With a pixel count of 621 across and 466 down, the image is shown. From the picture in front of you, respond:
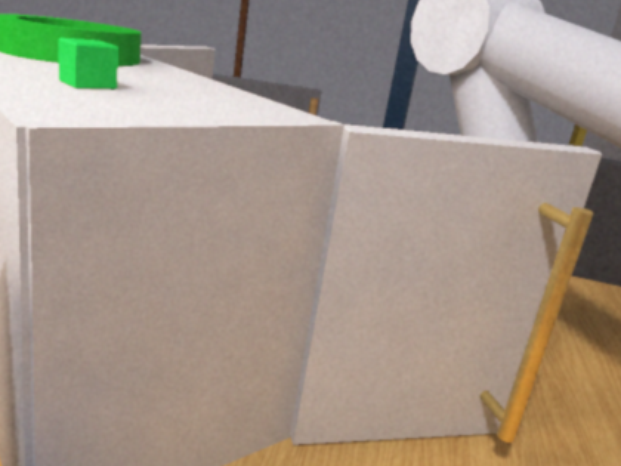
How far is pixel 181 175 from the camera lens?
0.261 meters

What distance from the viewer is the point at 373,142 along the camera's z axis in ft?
1.029

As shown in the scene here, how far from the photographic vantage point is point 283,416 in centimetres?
38.0

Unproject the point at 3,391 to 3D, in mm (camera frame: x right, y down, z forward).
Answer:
(-165, 85, 297)

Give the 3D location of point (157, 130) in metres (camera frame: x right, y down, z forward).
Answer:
(-0.067, -0.045, 0.245)

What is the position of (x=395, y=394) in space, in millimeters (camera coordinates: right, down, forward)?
(57, 109, 391)

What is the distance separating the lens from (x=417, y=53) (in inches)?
20.40

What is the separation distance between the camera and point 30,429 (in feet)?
0.871

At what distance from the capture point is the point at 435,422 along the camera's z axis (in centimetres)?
41.1

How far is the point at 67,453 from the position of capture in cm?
27.9

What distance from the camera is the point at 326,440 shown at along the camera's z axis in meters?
0.390

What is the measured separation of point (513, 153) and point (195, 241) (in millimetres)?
194

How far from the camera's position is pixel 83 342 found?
10.28 inches
